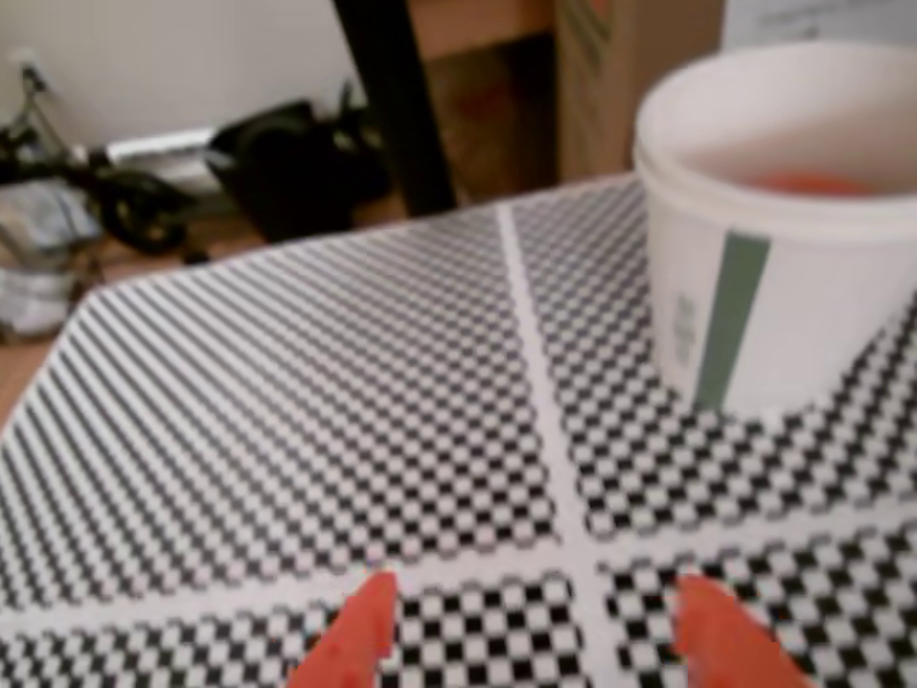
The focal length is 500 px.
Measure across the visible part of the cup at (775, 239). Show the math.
Real size: about 11.7 cm
Edge pixels: (775, 46), (775, 412)
Size in the image = 412 - 46 = 366 px
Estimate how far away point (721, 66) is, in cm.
15.0
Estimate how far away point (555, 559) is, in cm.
16.6
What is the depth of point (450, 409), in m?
0.211
